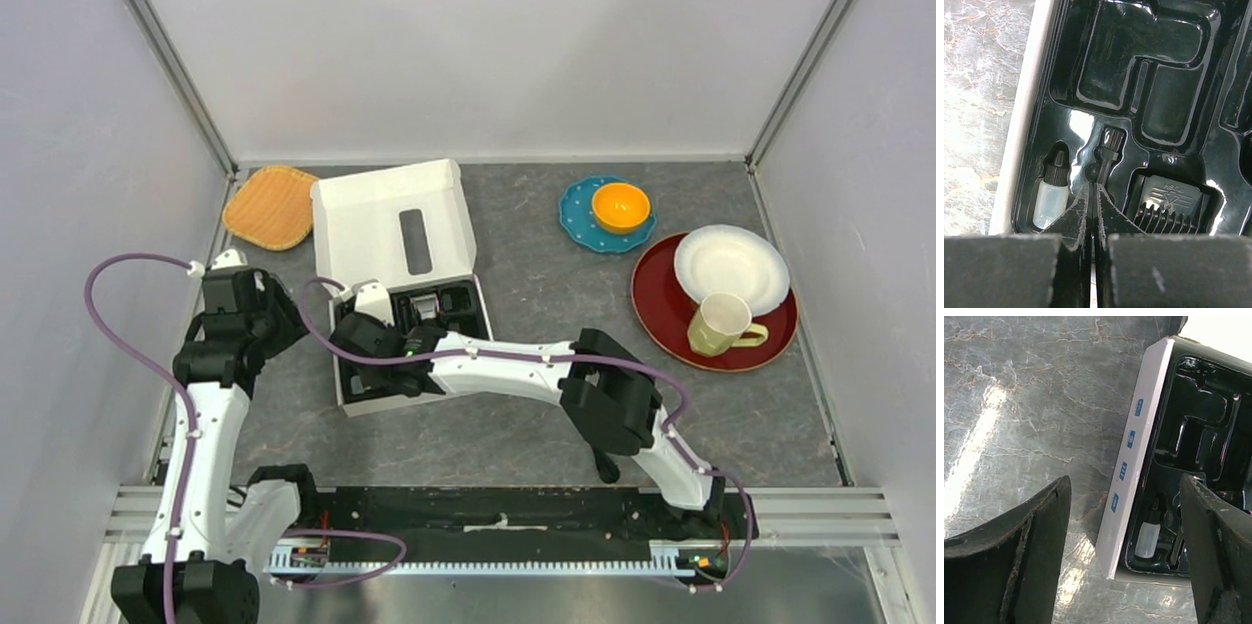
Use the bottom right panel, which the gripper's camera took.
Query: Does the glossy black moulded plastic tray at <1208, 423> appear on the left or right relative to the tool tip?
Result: The glossy black moulded plastic tray at <1208, 423>? right.
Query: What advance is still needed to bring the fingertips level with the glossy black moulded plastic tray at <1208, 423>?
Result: 0.137 m ahead.
